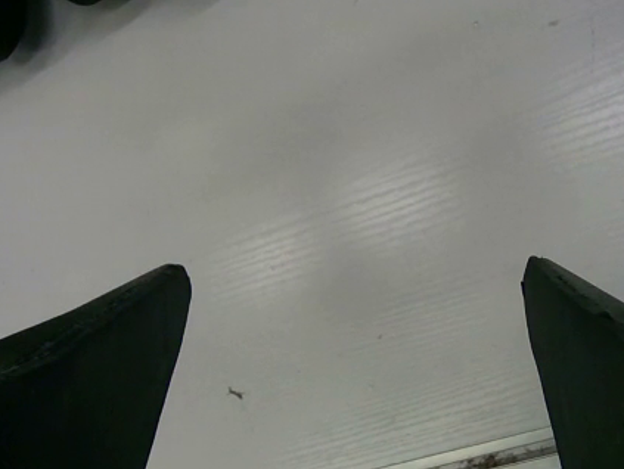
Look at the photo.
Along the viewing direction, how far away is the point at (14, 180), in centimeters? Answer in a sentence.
The point at (14, 180) is at a depth of 50 centimeters.

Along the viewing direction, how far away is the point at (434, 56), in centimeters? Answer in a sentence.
The point at (434, 56) is at a depth of 35 centimeters.

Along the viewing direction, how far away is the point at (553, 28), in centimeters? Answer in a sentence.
The point at (553, 28) is at a depth of 32 centimeters.

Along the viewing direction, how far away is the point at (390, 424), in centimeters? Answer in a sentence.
The point at (390, 424) is at a depth of 36 centimeters.

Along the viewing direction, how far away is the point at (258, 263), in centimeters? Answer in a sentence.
The point at (258, 263) is at a depth of 40 centimeters.

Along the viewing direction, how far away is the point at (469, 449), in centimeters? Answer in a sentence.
The point at (469, 449) is at a depth of 34 centimeters.

